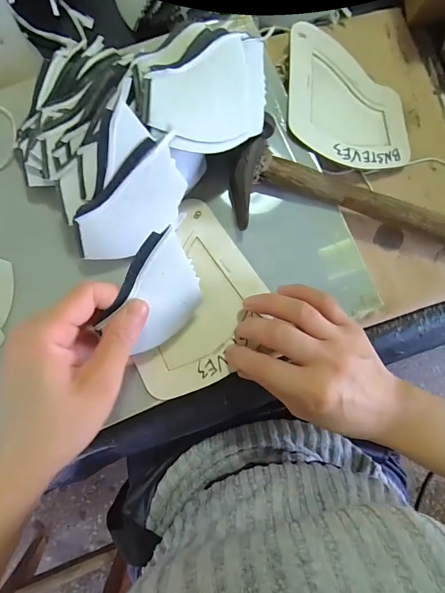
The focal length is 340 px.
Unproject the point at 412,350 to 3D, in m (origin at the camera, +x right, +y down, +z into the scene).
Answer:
(0.192, 0.055, 0.340)

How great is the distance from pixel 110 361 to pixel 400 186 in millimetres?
301

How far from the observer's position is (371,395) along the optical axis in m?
0.233

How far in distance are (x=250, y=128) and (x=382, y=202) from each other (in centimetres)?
12.8

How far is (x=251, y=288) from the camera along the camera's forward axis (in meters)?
0.274

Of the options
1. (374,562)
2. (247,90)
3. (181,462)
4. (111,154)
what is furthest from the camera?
(181,462)

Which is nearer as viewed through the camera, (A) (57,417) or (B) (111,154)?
(A) (57,417)

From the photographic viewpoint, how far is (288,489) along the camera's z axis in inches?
10.73

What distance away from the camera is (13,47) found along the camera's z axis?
0.268 metres

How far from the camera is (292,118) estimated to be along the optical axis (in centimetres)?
29.1

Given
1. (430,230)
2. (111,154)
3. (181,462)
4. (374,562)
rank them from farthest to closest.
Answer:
(181,462), (430,230), (111,154), (374,562)

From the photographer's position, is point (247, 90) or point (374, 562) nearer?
point (374, 562)

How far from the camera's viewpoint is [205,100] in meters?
0.232

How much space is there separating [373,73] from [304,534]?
1.280 feet

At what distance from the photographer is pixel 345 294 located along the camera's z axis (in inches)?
11.10

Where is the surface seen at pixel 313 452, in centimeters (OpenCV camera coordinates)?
(9.6, 16.4, 35.4)

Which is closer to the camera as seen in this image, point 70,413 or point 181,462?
point 70,413

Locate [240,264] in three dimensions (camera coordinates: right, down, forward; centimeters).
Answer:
(1.5, -2.6, 27.5)

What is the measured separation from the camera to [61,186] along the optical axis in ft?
0.771

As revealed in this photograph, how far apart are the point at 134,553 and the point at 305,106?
44.2 cm

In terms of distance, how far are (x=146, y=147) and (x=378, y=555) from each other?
0.263m

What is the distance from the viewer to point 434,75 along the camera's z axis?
1.097 ft

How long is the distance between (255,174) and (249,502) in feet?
0.831
